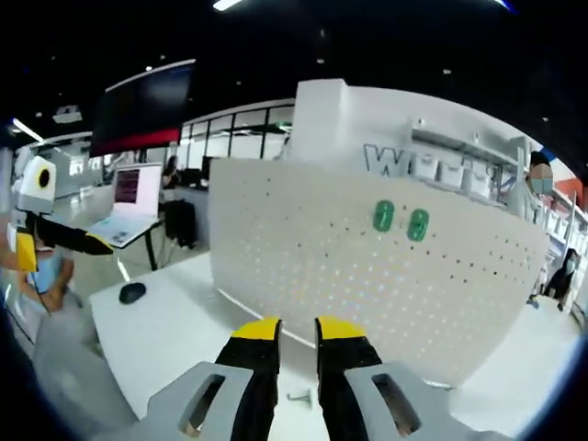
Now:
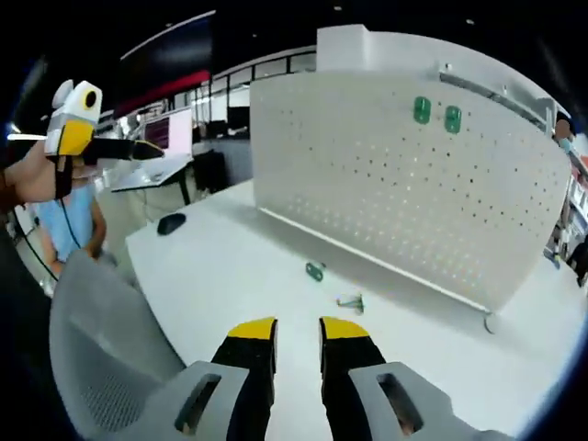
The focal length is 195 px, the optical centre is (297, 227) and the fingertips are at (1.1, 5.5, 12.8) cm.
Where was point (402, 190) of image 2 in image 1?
[359, 294]
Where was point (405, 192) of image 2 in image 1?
[362, 297]
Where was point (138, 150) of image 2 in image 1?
[89, 243]
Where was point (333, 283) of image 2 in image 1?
[284, 377]
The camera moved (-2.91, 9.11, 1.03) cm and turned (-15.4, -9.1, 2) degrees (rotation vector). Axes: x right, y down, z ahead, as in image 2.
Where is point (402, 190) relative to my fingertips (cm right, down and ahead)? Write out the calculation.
In image 1: (359, 294)
Lens distortion: too large to triangulate
Depth ≈ 29.4 cm
Right of the camera ≈ 18.0 cm
Down from the camera ≈ -6.3 cm
Offset = (right, down, depth) − fingertips = (18.0, -6.3, 29.4) − (1.1, 5.5, 12.8) = (16.9, -11.8, 16.6) cm
Between the fingers? no
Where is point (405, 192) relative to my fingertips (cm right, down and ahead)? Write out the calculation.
In image 1: (362, 297)
Lens distortion: too large to triangulate
Depth ≈ 29.2 cm
Right of the camera ≈ 18.4 cm
Down from the camera ≈ -6.0 cm
Offset = (right, down, depth) − fingertips = (18.4, -6.0, 29.2) − (1.1, 5.5, 12.8) = (17.3, -11.5, 16.4) cm
Between the fingers? no
